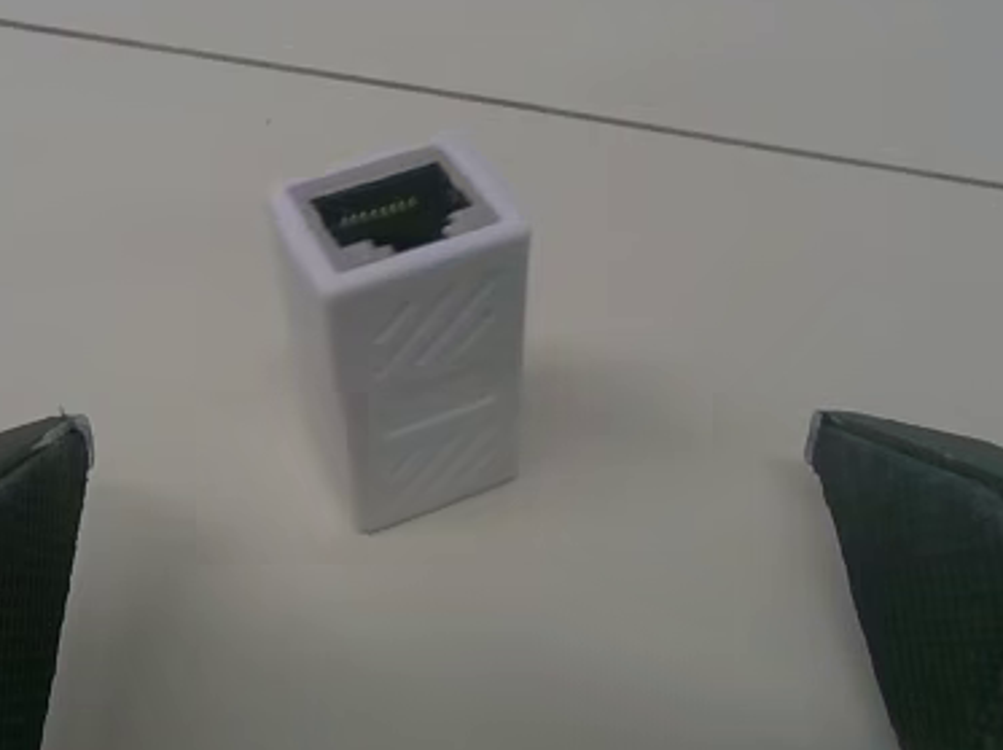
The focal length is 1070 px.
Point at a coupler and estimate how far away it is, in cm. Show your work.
Pixel: (407, 334)
Opposite edges: (325, 358), (524, 304)
Size in the image = √((524 - 325)² + (358 - 304)²) = 206 px
True size ≈ 1.9 cm
Depth = focal length · true size / size in the image = 1070 · 1.9 / 206 = 9.9 cm
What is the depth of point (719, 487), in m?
0.114
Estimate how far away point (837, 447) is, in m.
0.095
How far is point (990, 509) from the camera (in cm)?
7.2
